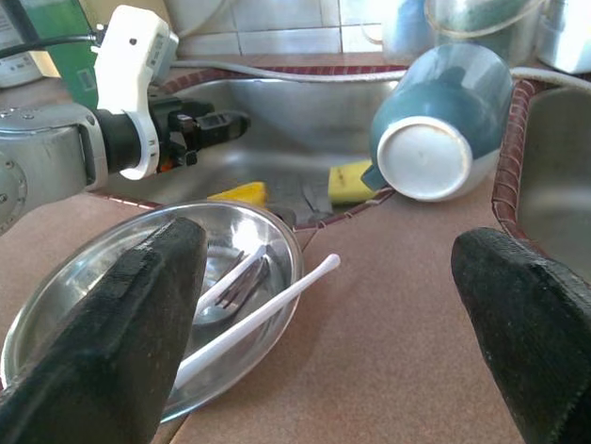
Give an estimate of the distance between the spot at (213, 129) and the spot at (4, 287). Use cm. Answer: 18.7 cm.
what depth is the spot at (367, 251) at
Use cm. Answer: 23.0 cm.
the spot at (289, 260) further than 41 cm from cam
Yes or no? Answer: No.
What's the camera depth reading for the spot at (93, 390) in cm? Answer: 5.4 cm.
